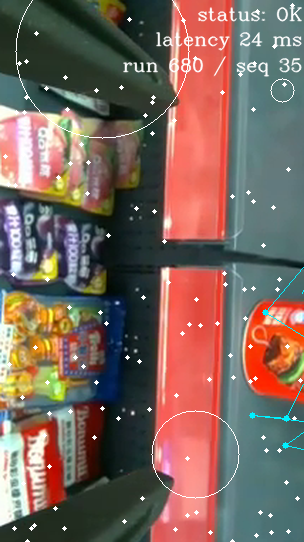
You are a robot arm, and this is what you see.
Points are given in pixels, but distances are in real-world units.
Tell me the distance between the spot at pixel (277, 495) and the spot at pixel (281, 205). 21.7 centimetres
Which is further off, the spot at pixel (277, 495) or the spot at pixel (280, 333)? the spot at pixel (277, 495)
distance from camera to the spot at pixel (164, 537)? 29.6 centimetres
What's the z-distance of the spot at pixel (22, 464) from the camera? 61.2 centimetres
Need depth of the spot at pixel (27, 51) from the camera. 8.8 centimetres
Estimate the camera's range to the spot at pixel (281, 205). 35.3 centimetres
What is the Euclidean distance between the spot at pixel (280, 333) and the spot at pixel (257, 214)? 8.3 centimetres
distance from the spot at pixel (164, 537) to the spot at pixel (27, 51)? 29.8 centimetres
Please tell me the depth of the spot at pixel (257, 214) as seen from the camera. 32.1 centimetres
